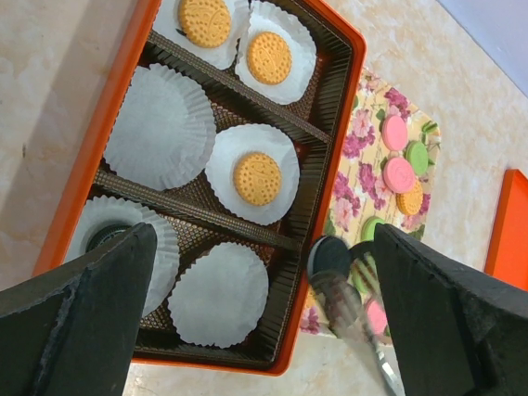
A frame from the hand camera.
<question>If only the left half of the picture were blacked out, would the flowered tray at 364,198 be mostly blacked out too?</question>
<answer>No.</answer>
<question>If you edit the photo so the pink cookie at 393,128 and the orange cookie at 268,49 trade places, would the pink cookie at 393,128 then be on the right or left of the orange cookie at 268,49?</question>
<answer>Left.</answer>
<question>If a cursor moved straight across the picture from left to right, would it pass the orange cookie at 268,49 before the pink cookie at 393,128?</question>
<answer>Yes.</answer>
